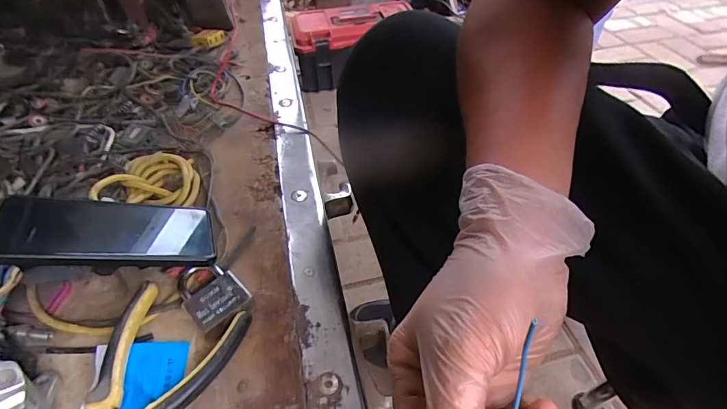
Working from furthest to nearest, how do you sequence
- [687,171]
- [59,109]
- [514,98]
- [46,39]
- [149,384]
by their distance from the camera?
1. [46,39]
2. [59,109]
3. [687,171]
4. [149,384]
5. [514,98]

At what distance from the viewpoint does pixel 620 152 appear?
35.1 centimetres

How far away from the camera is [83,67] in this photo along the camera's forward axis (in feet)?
1.890

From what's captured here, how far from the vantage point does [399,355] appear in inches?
7.91

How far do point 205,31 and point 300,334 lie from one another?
0.561m

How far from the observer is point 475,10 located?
0.946ft

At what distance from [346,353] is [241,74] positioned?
46.3 cm

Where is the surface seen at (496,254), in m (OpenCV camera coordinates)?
(0.061, 0.023, 0.190)

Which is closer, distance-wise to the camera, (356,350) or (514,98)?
(514,98)

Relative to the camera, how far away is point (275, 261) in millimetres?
378

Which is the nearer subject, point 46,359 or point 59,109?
point 46,359

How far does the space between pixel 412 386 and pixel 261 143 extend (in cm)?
37.8

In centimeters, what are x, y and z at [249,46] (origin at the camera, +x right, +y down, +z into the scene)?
(-18.7, -25.8, 67.4)

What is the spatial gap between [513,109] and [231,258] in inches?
10.82

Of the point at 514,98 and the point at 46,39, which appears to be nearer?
the point at 514,98

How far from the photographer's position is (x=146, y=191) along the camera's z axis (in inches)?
16.93

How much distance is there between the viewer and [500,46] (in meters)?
0.271

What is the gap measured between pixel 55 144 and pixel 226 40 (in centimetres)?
32.9

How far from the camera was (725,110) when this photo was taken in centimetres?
30.6

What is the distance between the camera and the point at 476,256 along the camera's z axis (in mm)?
194

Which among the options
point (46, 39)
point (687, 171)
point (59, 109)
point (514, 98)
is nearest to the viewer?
point (514, 98)

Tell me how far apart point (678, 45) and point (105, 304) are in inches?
66.57

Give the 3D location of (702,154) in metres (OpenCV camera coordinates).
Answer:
(0.278, -0.041, 0.339)
